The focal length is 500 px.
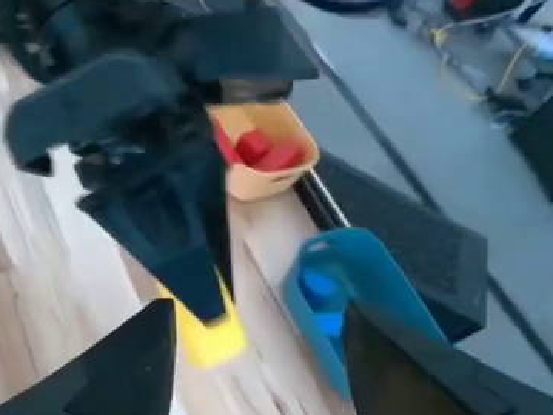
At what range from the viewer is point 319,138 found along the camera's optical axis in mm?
2169

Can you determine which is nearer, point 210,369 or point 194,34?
point 194,34

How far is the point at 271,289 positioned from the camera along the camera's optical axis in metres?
0.493

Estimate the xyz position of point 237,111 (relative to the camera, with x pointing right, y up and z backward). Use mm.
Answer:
(-49, 116, -619)

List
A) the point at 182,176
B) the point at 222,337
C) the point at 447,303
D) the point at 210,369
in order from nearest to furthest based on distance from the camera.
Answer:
1. the point at 182,176
2. the point at 222,337
3. the point at 210,369
4. the point at 447,303

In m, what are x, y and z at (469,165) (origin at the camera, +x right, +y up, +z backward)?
(0.910, 0.194, -2.542)

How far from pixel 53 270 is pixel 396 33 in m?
3.039

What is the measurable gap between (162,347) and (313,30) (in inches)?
110.95

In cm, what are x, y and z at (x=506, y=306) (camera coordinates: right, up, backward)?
(87.2, -38.3, -201.9)

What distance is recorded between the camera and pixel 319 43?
105.09 inches

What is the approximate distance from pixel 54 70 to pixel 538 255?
2.440m

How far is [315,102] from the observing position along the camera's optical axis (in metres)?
2.325

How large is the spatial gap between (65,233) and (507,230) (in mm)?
2246

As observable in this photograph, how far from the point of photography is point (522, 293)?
82.68 inches

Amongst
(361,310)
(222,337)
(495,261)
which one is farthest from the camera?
(495,261)

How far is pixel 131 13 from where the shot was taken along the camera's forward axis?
223mm

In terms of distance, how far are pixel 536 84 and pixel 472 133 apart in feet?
3.360

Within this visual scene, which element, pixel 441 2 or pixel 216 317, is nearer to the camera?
pixel 216 317

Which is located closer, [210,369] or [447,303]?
[210,369]

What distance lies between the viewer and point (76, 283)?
40.6 cm

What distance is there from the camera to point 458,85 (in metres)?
3.023

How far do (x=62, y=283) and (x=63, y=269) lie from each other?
13mm

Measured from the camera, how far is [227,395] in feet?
1.336
